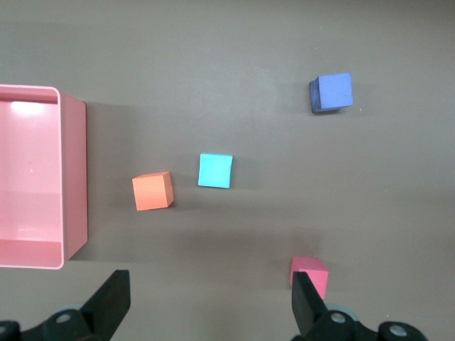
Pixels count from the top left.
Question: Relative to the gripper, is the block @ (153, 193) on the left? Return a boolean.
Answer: true

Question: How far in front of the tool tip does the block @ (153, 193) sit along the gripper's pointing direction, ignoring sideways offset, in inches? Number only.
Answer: 13.8

